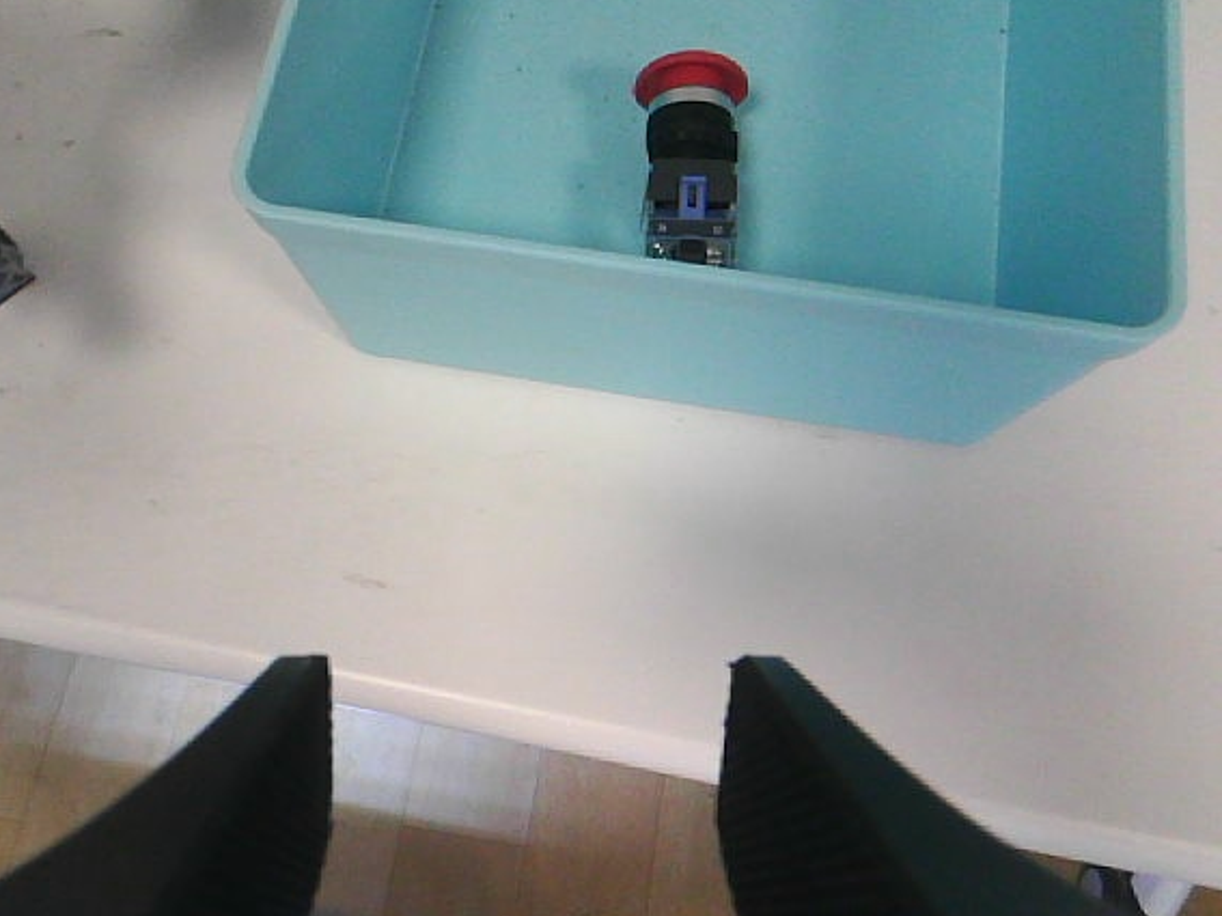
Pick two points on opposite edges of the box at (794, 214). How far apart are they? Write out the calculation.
Real size ≈ 23.2 cm
Edge pixels: (255, 214), (1179, 214)
Apparent size = 1179 − 255 = 924 px
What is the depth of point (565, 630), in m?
0.345
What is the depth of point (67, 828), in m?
0.995
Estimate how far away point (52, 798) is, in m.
1.003
